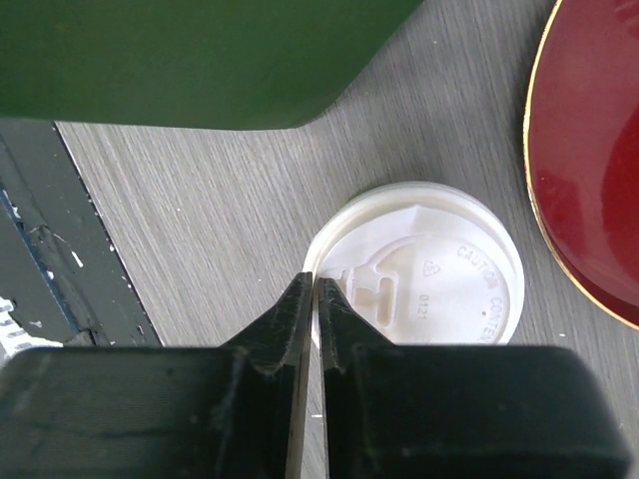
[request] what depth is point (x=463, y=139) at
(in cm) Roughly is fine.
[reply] 25 cm
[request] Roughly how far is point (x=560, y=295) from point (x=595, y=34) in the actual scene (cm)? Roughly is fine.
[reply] 16 cm
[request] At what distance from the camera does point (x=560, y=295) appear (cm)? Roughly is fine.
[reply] 27 cm
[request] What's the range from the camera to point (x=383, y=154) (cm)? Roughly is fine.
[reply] 25 cm
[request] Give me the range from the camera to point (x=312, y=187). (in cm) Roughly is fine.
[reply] 26 cm
